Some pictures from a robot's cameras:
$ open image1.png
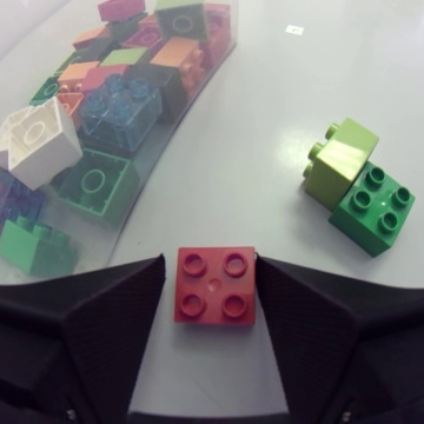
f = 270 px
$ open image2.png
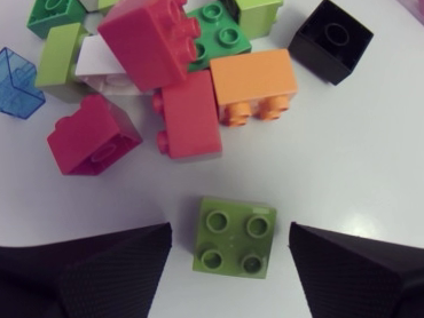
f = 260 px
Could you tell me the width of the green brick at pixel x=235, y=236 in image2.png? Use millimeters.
31 millimeters.
